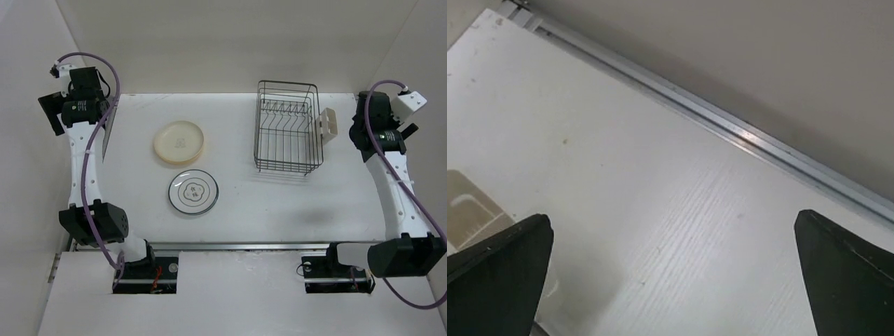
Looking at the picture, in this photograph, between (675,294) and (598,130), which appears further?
(598,130)

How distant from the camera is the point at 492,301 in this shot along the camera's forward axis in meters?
0.107

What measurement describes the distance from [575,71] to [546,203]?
16.7 centimetres

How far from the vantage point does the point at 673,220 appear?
452mm

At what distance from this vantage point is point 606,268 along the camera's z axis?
444 millimetres

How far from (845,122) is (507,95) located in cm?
39.0

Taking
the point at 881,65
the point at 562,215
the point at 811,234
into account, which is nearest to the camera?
the point at 811,234

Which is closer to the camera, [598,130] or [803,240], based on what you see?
[803,240]

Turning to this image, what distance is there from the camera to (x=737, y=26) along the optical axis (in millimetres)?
375

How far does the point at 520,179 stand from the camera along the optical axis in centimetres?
49.0

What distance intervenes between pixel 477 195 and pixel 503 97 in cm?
21.5

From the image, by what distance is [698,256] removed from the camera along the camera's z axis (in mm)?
437

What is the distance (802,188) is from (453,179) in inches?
13.10

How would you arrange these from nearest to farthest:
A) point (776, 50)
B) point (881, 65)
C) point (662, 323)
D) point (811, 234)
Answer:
point (811, 234), point (881, 65), point (776, 50), point (662, 323)

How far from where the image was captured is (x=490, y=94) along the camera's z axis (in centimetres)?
53.3

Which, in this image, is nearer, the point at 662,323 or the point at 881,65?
the point at 881,65

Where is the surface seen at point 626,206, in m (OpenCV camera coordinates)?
(-0.048, 0.042, 0.463)

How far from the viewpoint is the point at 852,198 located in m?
0.450

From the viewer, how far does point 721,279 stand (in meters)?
0.427

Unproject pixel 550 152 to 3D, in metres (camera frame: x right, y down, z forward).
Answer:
(-0.138, -0.017, 0.496)

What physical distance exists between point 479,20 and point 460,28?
0.028 meters

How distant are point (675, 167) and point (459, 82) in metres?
0.301

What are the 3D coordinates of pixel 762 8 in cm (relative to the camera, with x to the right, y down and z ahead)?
(7.3, -12.7, 33.5)
